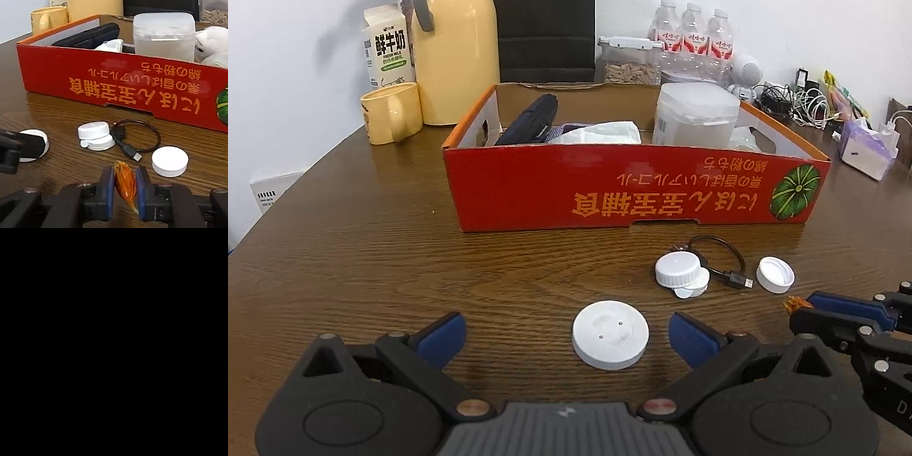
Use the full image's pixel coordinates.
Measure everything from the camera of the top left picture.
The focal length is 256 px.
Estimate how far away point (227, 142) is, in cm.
23.5
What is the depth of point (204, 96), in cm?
23.6
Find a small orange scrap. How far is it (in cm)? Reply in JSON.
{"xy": [124, 182], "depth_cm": 12.8}
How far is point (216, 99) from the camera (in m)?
0.232
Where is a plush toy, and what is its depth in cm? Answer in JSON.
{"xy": [218, 40], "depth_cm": 29.7}
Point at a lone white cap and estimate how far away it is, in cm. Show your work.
Pixel: (169, 161)
Opposite edges: (152, 161), (188, 161)
Apparent size = 188 − 152 = 36 px
Actual size ≈ 3.0 cm
Depth = focal length × actual size ÷ apparent size = 256 × 3.0 ÷ 36 = 21.3 cm
